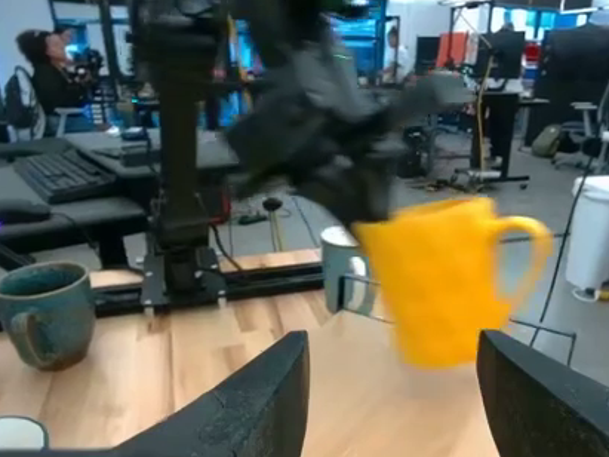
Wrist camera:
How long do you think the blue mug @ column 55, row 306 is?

13 centimetres.

